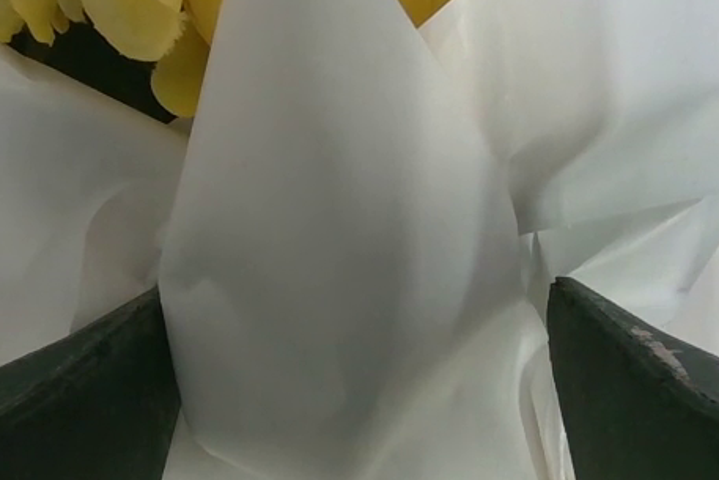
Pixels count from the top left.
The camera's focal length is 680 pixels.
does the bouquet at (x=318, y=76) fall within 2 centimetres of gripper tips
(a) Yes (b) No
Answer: (b) No
